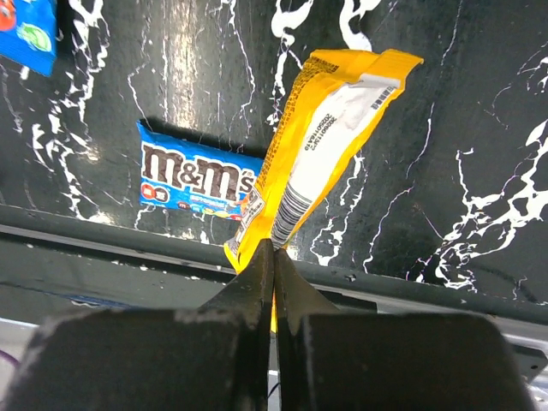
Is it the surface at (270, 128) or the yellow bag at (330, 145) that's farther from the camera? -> surface at (270, 128)
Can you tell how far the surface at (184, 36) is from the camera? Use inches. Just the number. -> 8
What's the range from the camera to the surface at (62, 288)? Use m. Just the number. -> 0.35
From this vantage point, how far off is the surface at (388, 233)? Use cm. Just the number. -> 27
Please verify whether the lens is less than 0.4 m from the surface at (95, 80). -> Yes
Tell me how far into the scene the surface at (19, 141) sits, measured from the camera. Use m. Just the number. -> 0.26
